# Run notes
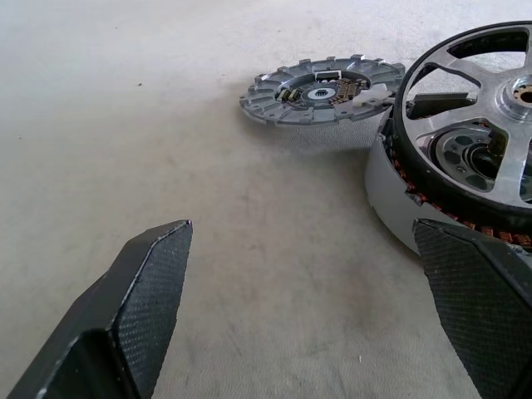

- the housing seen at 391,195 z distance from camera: 11.3 cm
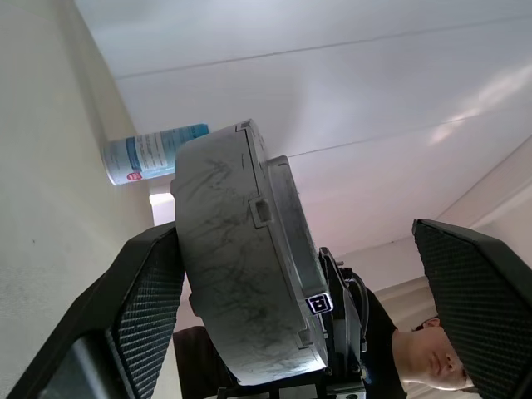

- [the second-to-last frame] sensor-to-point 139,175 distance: 15.9 cm
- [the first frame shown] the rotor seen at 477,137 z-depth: 10.9 cm
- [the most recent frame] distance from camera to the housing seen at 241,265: 8.7 cm
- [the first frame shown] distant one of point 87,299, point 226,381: point 226,381
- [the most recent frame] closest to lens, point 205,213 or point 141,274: point 141,274
